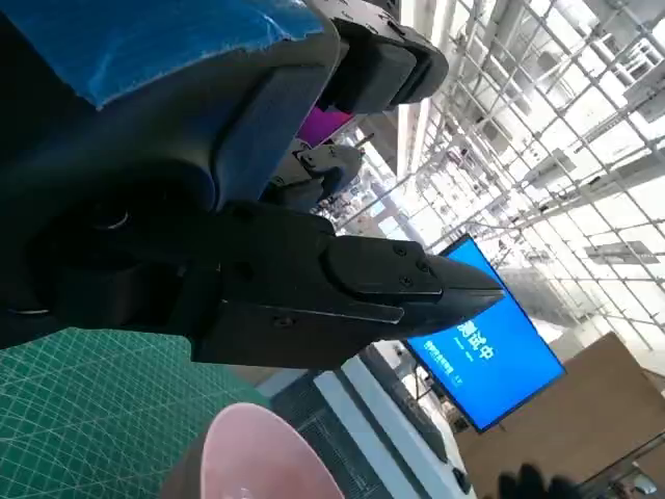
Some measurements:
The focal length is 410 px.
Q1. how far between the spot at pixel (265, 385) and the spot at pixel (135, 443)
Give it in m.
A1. 0.971

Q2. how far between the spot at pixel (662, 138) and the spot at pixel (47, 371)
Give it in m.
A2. 3.687

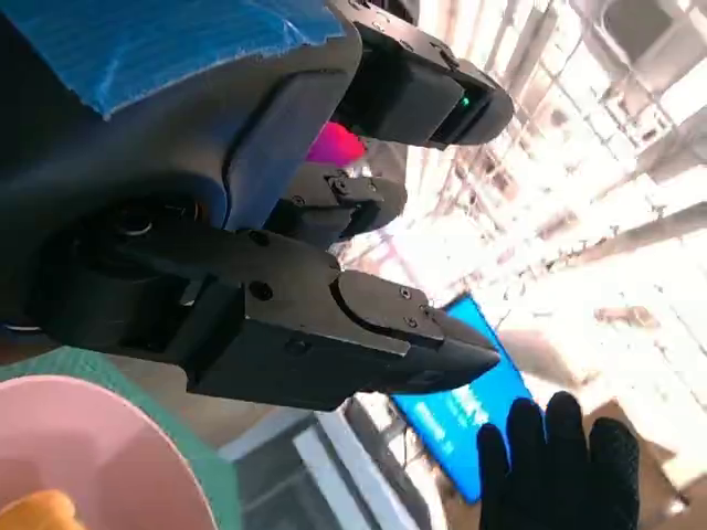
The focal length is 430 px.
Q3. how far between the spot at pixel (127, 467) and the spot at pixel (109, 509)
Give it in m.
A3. 0.030

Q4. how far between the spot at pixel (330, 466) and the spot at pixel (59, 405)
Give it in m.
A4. 0.873

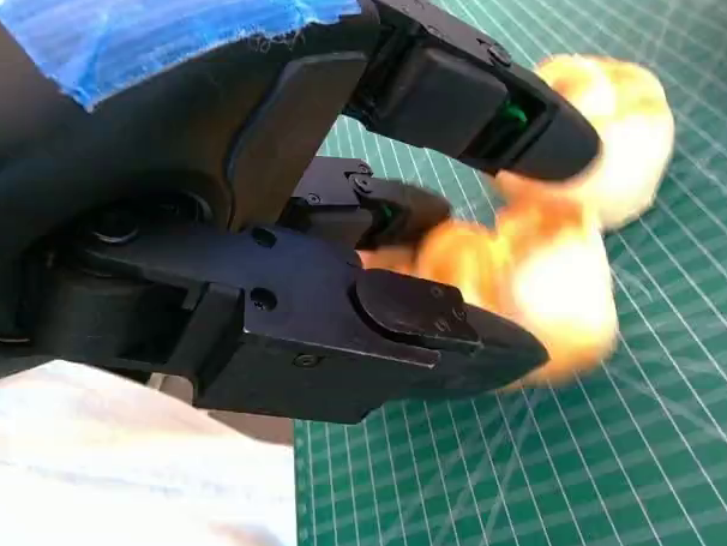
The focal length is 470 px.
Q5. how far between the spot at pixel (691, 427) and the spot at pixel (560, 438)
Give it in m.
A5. 0.040

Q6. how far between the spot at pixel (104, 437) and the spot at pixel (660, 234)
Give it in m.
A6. 0.422

